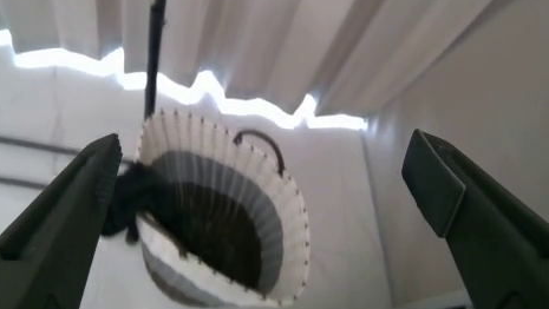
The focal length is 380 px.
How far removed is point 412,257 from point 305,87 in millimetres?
713

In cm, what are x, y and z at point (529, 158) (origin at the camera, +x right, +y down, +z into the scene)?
(65.9, 1.0, 105.9)

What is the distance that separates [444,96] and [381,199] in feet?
1.449

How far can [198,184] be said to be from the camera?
1104mm

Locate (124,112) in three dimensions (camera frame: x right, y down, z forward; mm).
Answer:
(-562, -158, 1377)

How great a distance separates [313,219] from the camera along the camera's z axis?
56.13 inches

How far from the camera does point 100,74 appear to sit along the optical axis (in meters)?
1.406

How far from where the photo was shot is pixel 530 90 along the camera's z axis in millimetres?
1089

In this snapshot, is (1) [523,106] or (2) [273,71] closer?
(1) [523,106]

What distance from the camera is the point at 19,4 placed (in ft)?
3.861

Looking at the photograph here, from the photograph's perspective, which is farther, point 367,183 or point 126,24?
point 367,183

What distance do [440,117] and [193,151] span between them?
846 millimetres

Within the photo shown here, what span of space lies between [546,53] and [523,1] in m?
0.180

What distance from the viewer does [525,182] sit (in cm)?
105.5

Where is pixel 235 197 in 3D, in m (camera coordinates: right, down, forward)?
(-0.117, 0.125, 1.116)

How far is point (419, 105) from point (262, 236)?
2.531 ft

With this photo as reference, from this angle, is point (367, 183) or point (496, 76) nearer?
point (496, 76)

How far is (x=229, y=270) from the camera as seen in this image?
1057 millimetres

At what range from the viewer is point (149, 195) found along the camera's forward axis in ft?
2.500

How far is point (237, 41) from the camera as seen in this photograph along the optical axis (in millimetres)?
1286

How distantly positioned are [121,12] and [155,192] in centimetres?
77.4
